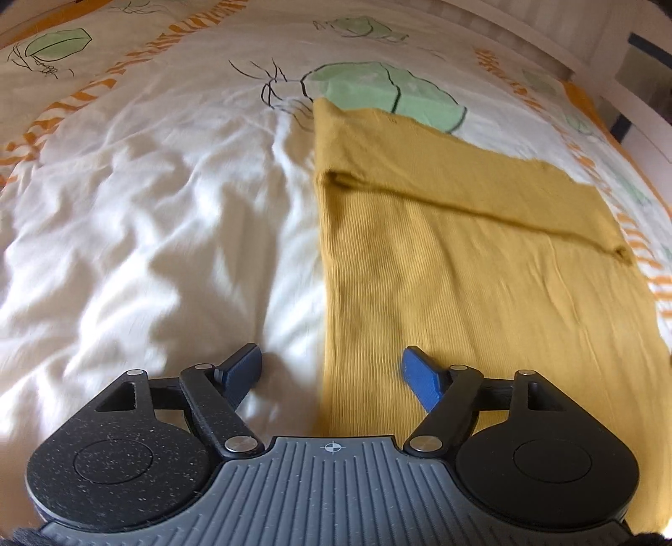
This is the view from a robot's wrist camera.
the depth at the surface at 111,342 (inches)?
4.1 inches
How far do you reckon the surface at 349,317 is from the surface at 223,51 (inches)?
18.8 inches
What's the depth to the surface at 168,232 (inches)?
6.0 inches
